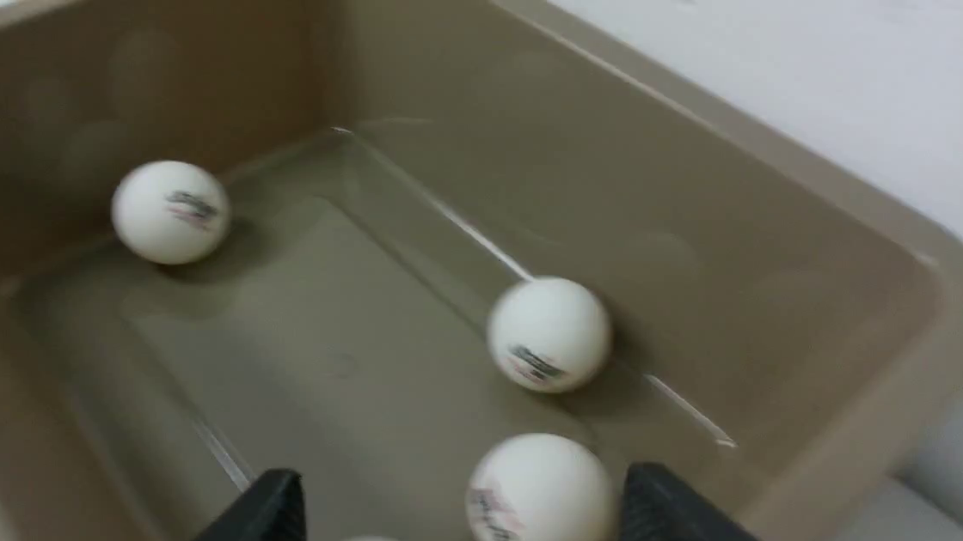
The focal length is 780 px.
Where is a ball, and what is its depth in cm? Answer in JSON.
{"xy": [172, 211], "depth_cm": 29.9}
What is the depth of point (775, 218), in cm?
22.3
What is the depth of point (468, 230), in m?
0.33
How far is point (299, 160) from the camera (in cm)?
36.4
